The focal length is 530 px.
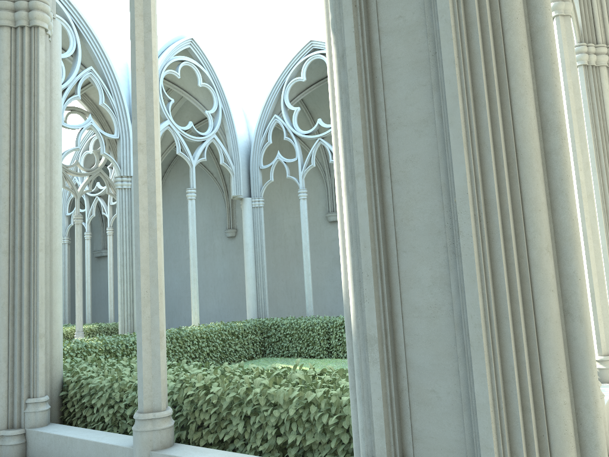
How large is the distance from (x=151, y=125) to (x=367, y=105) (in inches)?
71.0

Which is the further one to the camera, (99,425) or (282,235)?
(282,235)

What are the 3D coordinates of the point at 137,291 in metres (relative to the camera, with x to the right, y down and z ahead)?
(-1.06, 0.40, 3.35)

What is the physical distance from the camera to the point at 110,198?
1777 centimetres

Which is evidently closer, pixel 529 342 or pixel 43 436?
pixel 529 342

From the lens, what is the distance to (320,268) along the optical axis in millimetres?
17708

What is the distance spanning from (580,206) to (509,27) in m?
3.03

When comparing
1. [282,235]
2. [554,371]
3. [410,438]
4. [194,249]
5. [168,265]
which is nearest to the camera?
[554,371]

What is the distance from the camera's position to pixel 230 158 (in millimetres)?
13470

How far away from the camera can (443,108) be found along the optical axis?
2.02 m

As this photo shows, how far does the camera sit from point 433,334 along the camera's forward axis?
79.8 inches

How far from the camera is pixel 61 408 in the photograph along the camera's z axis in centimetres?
436

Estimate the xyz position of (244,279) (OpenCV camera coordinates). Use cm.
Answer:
(-225, 189, 1963)

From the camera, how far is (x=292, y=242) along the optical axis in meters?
18.5

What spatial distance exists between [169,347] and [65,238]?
11.2 meters

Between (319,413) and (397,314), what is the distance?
3.66ft

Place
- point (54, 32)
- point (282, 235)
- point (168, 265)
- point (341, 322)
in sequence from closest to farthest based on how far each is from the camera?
point (54, 32) → point (341, 322) → point (282, 235) → point (168, 265)

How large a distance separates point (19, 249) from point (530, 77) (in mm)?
3868

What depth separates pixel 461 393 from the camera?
195cm

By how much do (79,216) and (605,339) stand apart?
1379 cm

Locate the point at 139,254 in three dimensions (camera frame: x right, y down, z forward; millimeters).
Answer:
(-1050, 165, 3357)

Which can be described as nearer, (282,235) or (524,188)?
(524,188)

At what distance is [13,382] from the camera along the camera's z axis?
4073 mm
